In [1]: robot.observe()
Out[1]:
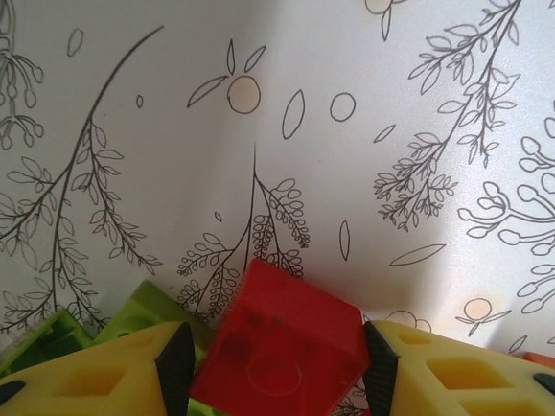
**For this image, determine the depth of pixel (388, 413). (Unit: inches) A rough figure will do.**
3 in

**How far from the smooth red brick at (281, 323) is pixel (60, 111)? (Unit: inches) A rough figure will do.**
3 in

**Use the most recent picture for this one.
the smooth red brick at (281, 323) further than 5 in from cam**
no

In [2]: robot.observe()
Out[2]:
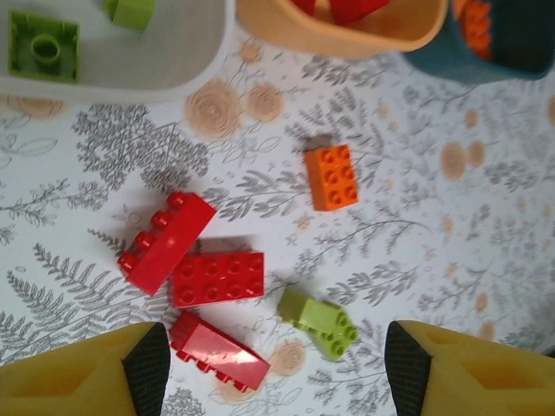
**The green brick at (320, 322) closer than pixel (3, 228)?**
no

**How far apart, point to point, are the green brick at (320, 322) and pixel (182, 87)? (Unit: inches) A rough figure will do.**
7 in

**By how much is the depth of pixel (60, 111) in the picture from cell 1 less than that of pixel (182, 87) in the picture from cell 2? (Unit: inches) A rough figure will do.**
4 in

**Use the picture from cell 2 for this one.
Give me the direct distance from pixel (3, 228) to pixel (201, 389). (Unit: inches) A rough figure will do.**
6 in

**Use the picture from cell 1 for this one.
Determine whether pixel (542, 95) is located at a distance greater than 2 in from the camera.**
yes

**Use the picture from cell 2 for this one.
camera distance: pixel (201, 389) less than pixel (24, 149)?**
no

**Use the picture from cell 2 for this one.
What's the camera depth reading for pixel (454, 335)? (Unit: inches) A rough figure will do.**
3 in

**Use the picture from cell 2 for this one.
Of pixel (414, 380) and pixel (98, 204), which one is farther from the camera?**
pixel (98, 204)

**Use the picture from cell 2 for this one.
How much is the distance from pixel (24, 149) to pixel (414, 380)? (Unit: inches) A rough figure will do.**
9 in

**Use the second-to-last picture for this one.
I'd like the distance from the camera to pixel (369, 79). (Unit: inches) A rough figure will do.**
3 in

